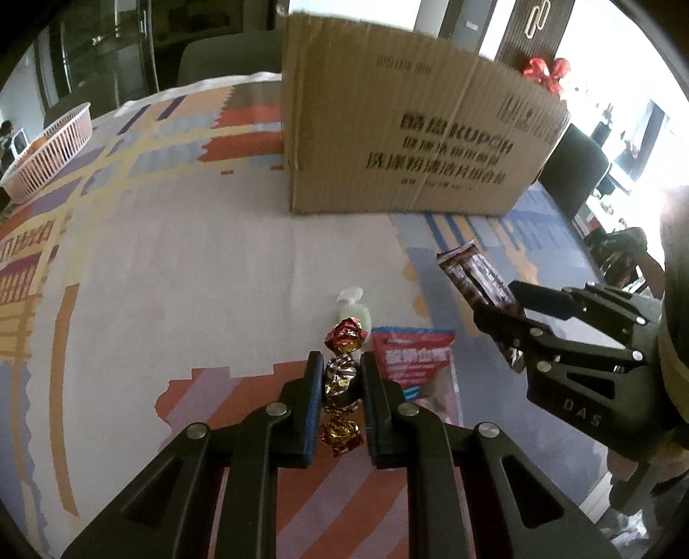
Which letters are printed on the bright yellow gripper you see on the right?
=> The gripper on the right is black, not yellow, and the letters on it are DAS.
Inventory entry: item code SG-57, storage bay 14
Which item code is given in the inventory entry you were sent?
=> SG-57
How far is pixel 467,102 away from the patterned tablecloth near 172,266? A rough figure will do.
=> 23 cm.
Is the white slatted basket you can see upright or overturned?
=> Upright
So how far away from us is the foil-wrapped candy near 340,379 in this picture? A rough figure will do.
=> 11 cm.
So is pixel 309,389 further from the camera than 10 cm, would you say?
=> No.
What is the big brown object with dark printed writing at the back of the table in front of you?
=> A cardboard box
